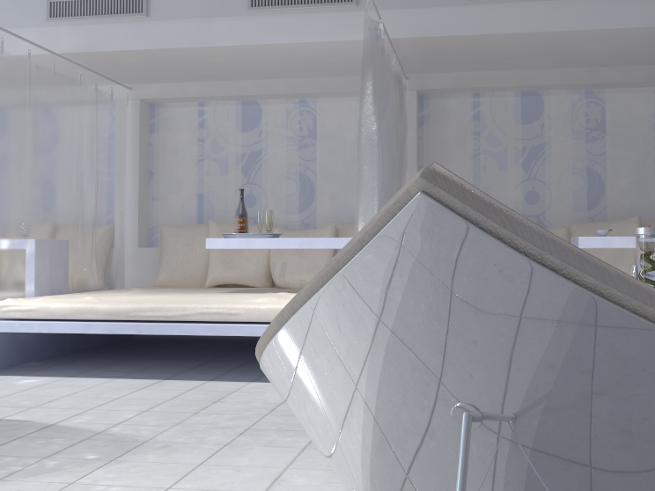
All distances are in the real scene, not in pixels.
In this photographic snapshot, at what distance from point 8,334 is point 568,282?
14.3ft

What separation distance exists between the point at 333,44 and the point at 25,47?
2.10 meters

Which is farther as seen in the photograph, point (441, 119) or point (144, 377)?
point (441, 119)

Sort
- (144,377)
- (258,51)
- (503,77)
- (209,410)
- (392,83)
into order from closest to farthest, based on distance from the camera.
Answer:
(209,410), (144,377), (392,83), (258,51), (503,77)

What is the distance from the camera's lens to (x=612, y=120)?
5.71 m

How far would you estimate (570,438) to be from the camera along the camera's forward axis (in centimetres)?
91

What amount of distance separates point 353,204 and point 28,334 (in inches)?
99.5

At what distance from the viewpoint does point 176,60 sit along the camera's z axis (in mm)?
5431

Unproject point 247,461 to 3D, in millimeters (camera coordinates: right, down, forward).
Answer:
(-251, 683, 2510)

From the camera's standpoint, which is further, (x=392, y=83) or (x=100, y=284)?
(x=100, y=284)

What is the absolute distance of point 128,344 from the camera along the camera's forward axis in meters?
5.72

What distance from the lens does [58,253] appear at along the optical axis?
5224 millimetres

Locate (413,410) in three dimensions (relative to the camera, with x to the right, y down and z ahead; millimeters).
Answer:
(108, 206, 983)

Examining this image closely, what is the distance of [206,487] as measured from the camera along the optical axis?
224cm

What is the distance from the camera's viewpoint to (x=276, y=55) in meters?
5.29

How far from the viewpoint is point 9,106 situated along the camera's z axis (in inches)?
185

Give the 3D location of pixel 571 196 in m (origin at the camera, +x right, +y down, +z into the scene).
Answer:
(1.82, -0.36, 5.76)

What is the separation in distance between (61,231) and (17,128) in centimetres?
79

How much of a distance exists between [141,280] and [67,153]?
1.28 m

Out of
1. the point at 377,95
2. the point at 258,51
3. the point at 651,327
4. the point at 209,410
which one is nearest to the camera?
the point at 651,327

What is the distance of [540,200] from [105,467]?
4.18m

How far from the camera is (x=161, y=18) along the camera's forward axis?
5.12 m
